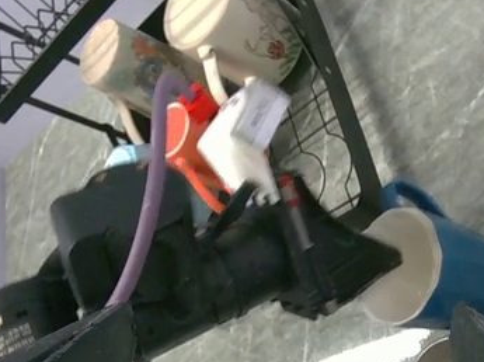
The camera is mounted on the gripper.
The horizontal offset in the image from the tool tip to the pale curved handle at column 208, row 55 is 96 mm left.
Measured at the fingertips, my distance to the blue mug at column 452, row 265 is 237 mm.
The fingertips would draw even with the pale curved handle at column 208, row 55 after a forward move of 409 mm.
